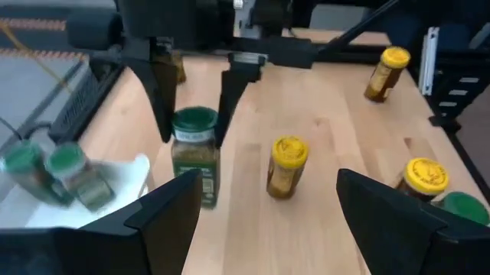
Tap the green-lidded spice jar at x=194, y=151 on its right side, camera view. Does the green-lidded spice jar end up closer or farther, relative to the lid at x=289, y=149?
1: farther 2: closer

1

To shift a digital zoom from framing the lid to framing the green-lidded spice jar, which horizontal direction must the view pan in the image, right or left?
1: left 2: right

1

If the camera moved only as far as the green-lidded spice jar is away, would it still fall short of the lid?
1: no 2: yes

2

